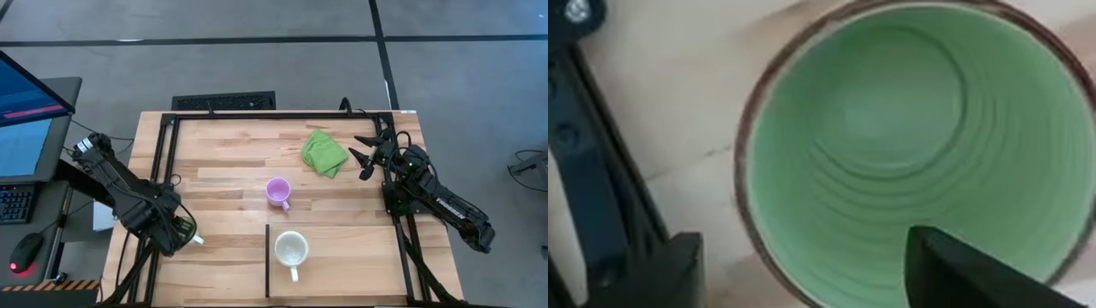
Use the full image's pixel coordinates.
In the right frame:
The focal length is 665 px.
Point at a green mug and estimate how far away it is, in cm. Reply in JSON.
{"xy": [922, 162], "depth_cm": 25.6}
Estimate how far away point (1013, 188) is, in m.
0.20
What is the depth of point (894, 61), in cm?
25.1
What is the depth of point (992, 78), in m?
0.22
